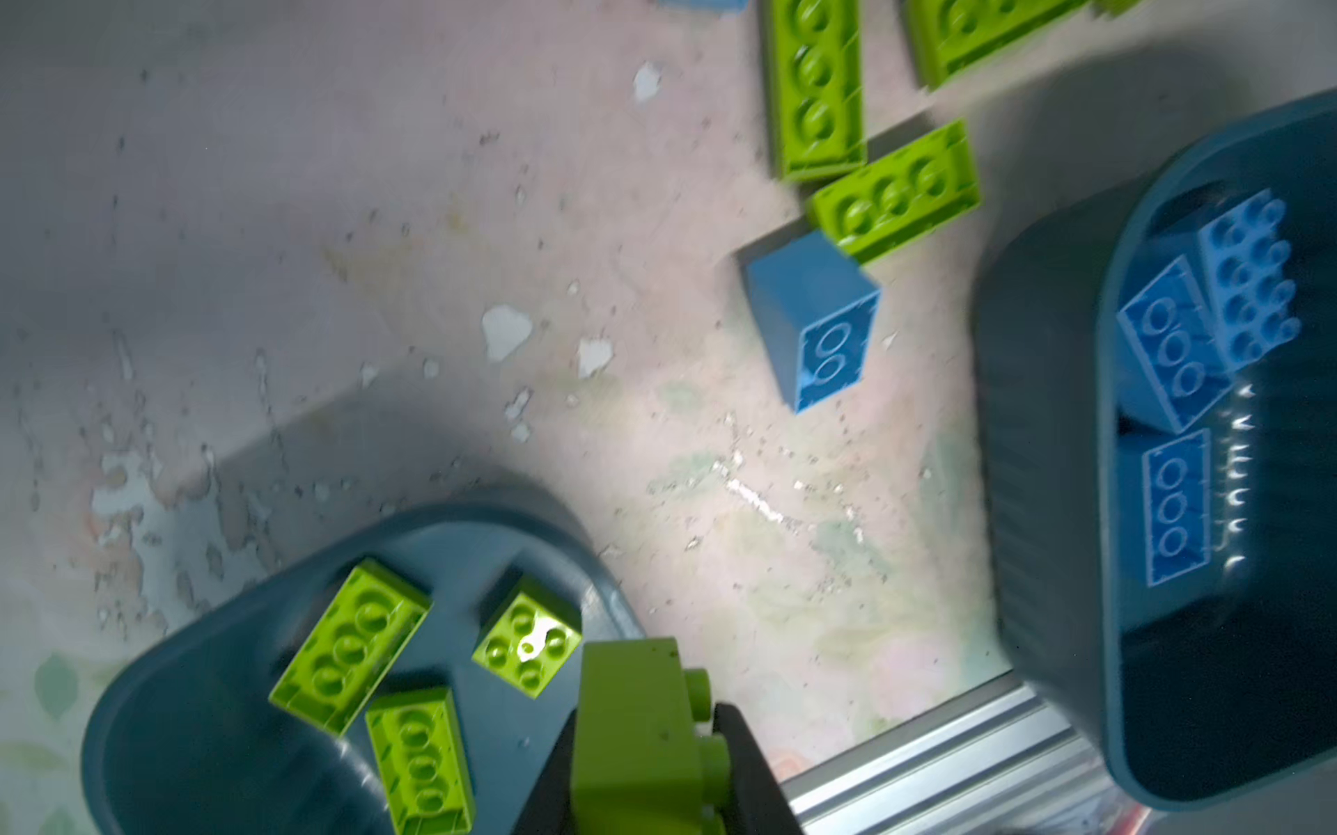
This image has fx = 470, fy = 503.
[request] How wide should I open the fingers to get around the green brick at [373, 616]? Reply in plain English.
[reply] The green brick at [373, 616] is approximately 3 cm in width.
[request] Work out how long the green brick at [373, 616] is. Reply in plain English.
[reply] The span of the green brick at [373, 616] along its longest direction is 7 cm.
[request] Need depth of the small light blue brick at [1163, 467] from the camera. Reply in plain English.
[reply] The range from the camera to the small light blue brick at [1163, 467] is 21 cm.
